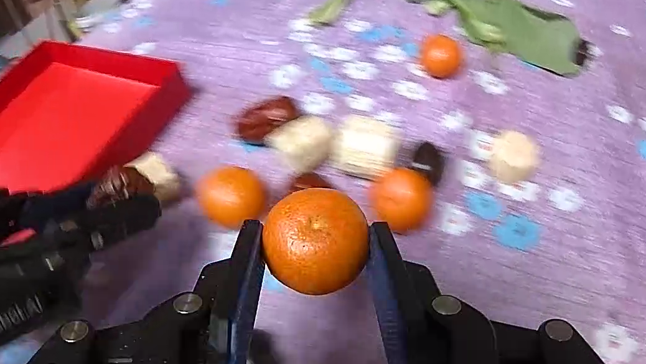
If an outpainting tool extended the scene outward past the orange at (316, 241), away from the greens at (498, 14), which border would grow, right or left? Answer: left
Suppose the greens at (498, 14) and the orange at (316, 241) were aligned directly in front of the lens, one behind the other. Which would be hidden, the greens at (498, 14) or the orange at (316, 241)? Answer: the greens
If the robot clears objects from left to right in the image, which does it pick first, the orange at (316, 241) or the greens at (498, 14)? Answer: the orange
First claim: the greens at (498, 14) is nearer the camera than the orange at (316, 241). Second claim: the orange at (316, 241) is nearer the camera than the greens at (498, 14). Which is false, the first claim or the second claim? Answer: the first claim
